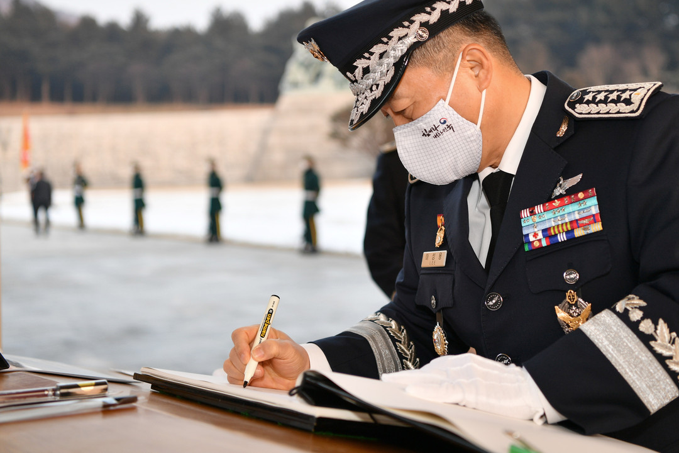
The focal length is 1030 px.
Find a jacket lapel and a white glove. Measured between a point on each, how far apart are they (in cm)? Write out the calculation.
Jacket lapel: pixel (534, 170), depth: about 143.0 cm
White glove: pixel (473, 384), depth: about 116.0 cm
Gap in the image plane: about 26.6 cm
Depth gap = 143.0 - 116.0 = 27.0 cm
Straight-line distance = sqrt(gap in the image plane^2 + depth gap^2) = sqrt(26.6^2 + 27.0^2) = 37.9 cm
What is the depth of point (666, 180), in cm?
128.2
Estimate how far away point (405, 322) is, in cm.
156.5
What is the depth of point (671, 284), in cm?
122.5
